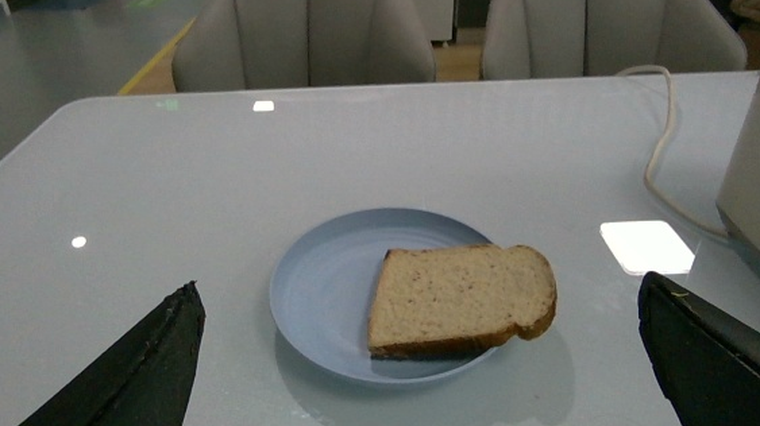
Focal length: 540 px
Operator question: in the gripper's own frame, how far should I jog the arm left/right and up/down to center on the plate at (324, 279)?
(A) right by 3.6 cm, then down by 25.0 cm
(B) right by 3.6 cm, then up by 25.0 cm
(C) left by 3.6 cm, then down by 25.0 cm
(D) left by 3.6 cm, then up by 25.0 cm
(C) left by 3.6 cm, then down by 25.0 cm

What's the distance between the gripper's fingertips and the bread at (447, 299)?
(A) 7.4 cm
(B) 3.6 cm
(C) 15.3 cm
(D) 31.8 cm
(D) 31.8 cm

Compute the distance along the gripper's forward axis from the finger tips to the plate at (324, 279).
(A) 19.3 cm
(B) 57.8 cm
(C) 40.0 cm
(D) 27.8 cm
(D) 27.8 cm

